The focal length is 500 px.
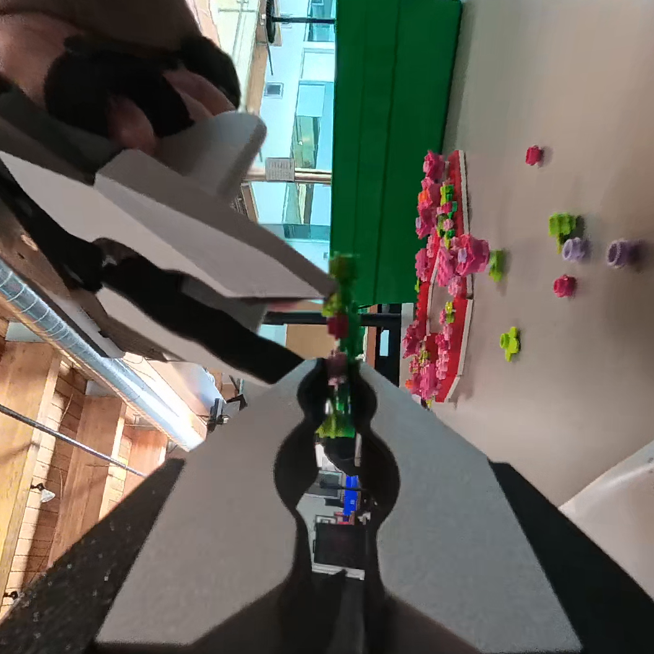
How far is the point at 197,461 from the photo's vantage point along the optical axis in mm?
92

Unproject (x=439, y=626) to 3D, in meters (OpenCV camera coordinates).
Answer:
(0.015, 0.040, 0.060)

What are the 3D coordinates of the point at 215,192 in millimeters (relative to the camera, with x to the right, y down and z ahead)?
(-31, -35, 147)

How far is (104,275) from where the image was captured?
0.184 meters

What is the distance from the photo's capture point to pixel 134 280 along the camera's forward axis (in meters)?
0.185

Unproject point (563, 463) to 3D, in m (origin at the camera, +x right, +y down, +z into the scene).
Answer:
(0.079, 0.047, 0.160)

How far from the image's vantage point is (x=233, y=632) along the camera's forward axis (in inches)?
2.36

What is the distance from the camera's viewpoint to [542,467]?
17.5cm

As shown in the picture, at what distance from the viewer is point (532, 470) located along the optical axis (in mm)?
185

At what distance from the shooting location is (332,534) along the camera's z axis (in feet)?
11.043

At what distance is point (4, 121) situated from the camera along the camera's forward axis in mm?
140

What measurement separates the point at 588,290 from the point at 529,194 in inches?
3.33

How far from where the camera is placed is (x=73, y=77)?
0.579 ft
